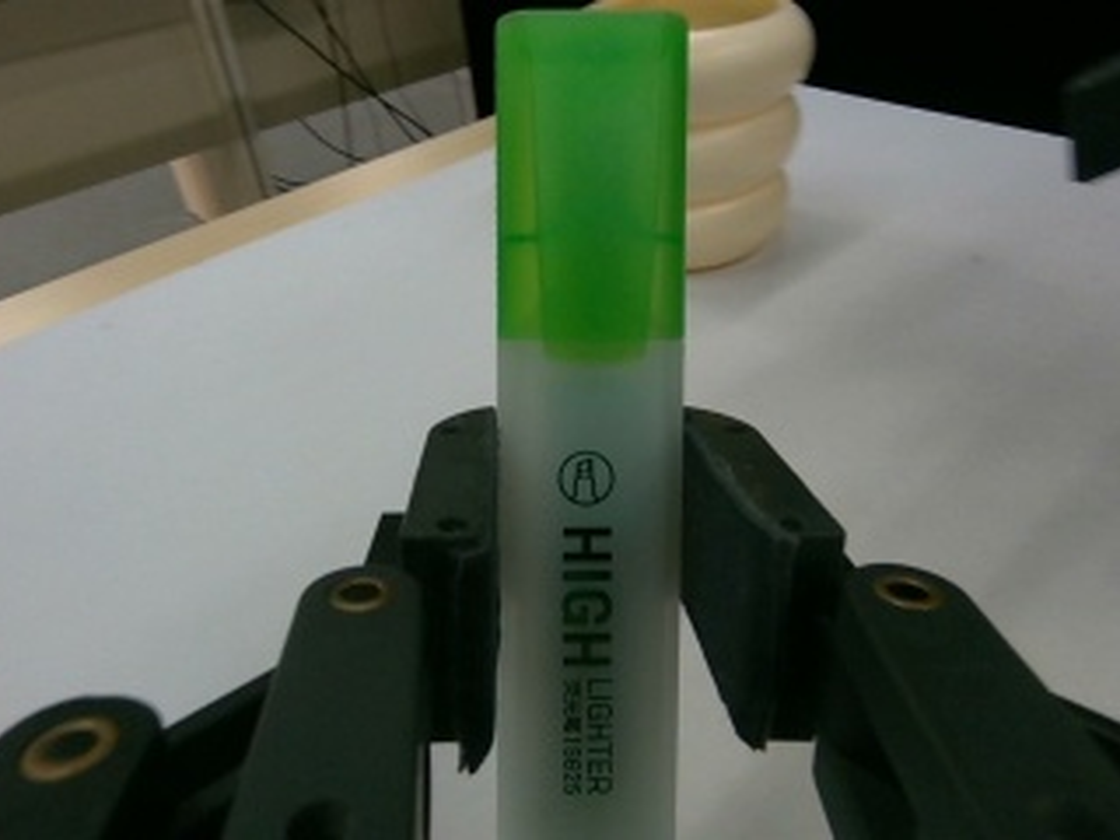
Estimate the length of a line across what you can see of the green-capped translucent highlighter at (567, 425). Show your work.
Real span ≈ 2.0 cm
Endpoints: (502, 425), (680, 425)
Span in the image = 680 − 502 = 178 px
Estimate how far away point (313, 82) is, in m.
1.62
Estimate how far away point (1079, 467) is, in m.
0.23
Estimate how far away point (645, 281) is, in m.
0.08
